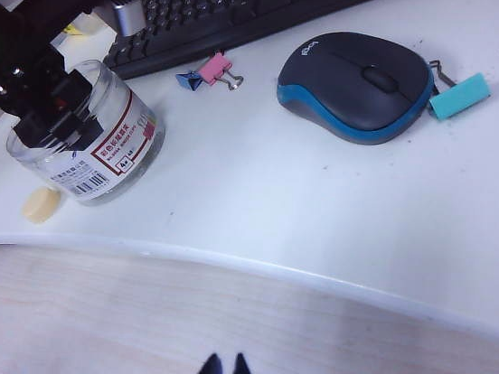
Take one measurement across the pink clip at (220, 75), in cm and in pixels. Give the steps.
Actual span: about 2.5 cm
Opposite edges: (211, 85), (232, 64)
Span in pixels = sqrt((232 - 211)^2 + (85 - 64)^2) = 30 px
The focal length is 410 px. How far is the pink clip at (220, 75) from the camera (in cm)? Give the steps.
Distance = focal length * actual span / span in pixels = 410 * 2.5 / 30 = 34.2 cm
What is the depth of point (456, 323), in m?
0.156
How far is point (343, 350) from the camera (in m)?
0.225
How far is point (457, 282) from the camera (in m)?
0.161
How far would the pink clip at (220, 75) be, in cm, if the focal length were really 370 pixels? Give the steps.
Distance = focal length * actual span / span in pixels = 370 * 2.5 / 30 = 30.8 cm
